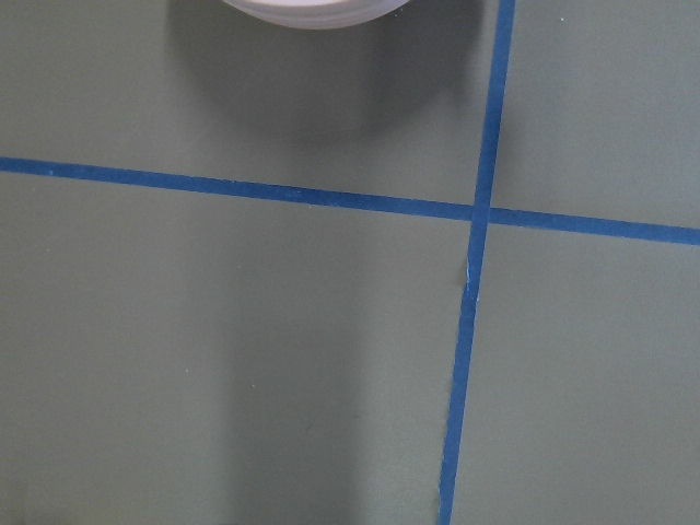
The estimated depth of pixel [292, 22] from the camera is 260 millimeters.
The distance between the camera and pixel [399, 362] comes out to 326 millimeters.
The range from the camera to pixel [406, 439] is 327 millimeters.
The z-distance from the camera to pixel [49, 321] is 345 millimeters.
Pixel [462, 158] is at a depth of 320 millimeters.
As the crow flies, pixel [459, 177] to pixel [406, 439] is 171 millimeters.
The depth of pixel [459, 177] is 320 millimeters.
Relative to the camera, pixel [416, 447] sits at a depth of 326 millimeters.
